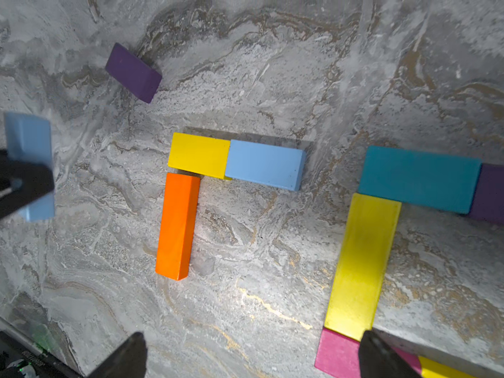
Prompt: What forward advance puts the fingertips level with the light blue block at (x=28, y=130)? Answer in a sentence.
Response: The remaining forward travel before the fingers are even with the light blue block at (x=28, y=130) is 0.095 meters.

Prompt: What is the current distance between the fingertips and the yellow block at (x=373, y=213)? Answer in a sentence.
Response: From the end effector fingertips to the yellow block at (x=373, y=213) it is 0.108 meters.

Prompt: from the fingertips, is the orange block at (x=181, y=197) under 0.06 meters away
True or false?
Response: False

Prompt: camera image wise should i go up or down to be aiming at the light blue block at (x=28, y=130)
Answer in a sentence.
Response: Judging by the wrist camera, the tool tip reaches alignment with the light blue block at (x=28, y=130) by moving up.

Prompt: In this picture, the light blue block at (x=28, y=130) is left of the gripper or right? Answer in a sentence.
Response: To center on the light blue block at (x=28, y=130), the arm must translate left.

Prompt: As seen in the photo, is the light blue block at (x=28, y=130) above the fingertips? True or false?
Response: True.

